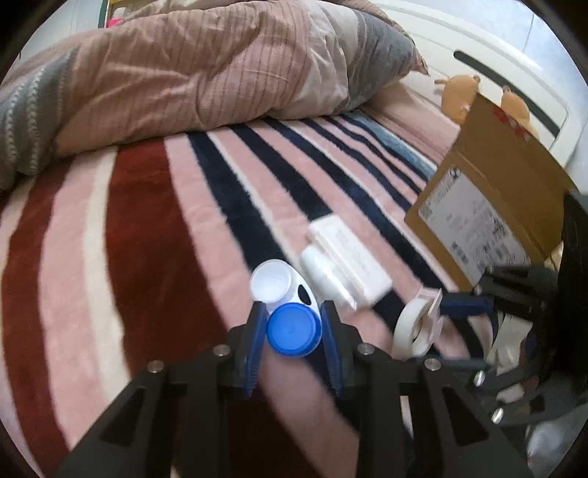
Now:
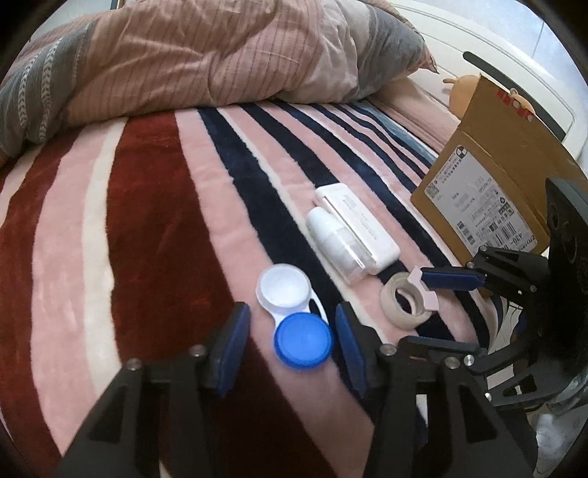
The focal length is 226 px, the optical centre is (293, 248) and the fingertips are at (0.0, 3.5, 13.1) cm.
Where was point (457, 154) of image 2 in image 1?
[451, 174]
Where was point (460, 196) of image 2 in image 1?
[454, 218]
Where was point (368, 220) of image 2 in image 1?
[360, 255]
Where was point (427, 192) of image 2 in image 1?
[421, 213]
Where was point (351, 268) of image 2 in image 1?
[344, 307]
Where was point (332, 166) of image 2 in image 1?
[324, 194]
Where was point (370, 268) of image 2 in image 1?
[363, 305]
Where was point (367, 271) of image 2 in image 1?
[360, 307]
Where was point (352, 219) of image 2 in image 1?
[345, 255]
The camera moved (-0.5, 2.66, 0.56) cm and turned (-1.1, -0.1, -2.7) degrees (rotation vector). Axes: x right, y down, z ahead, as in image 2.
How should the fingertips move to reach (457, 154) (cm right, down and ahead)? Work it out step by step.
In image 1: (451, 174)
Lens distortion: too large to triangulate
Depth by eye ≈ 16.9 cm
Right of the camera ≈ 16.7 cm
Down from the camera ≈ -9.6 cm
From the fingertips = (right, down, depth) − fingertips = (16.7, -9.6, 16.9) − (0.0, 3.5, 13.1) = (16.7, -13.1, 3.8) cm
Would closing now pinch that exact spot? no
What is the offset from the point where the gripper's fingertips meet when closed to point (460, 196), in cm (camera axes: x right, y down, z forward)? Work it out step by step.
In image 1: (454, 218)
Lens distortion: too large to triangulate
Depth by eye ≈ 18.2 cm
Right of the camera ≈ 17.4 cm
Down from the camera ≈ -5.4 cm
From the fingertips = (right, down, depth) − fingertips = (17.4, -5.4, 18.2) − (0.0, 3.5, 13.1) = (17.4, -8.9, 5.1) cm
Would closing now pinch that exact spot? no
